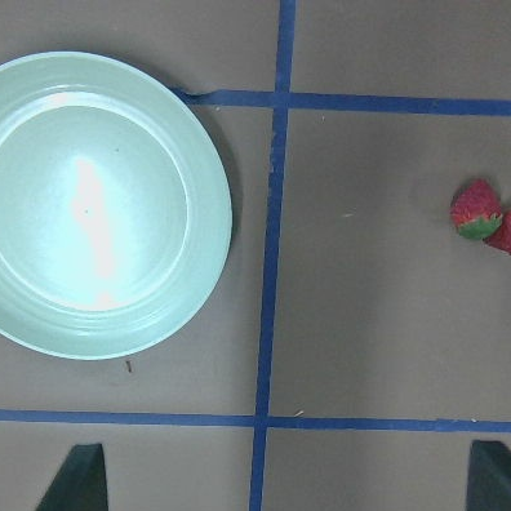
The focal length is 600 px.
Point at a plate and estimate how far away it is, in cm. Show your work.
Pixel: (79, 212)
Edge pixels: (76, 52), (76, 358)
Size in pixels = 358 - 52 = 306 px
Real size ≈ 19.6 cm
Depth = focal length * real size / size in pixels = 600 * 19.6 / 306 = 38.4 cm
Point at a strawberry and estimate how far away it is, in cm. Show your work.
Pixel: (474, 212)
Edge pixels: (456, 231), (496, 195)
Size in pixels = sqrt((496 - 456)^2 + (231 - 195)^2) = 54 px
Real size ≈ 3.4 cm
Depth = focal length * real size / size in pixels = 600 * 3.4 / 54 = 37.8 cm
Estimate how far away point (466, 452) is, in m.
0.48
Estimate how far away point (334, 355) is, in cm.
45.1
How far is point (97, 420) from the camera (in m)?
0.47
